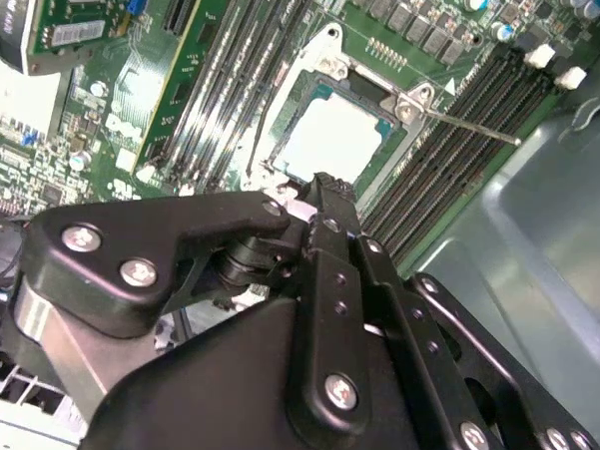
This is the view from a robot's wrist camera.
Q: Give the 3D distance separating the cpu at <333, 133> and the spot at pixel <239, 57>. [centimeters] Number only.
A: 6.0
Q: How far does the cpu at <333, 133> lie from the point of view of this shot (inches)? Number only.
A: 8.2
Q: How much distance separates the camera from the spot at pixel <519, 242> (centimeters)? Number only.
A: 19.1
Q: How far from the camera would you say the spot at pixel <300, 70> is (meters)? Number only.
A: 0.197
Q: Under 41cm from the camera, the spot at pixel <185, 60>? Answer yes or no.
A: Yes
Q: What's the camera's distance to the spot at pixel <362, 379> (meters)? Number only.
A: 0.067
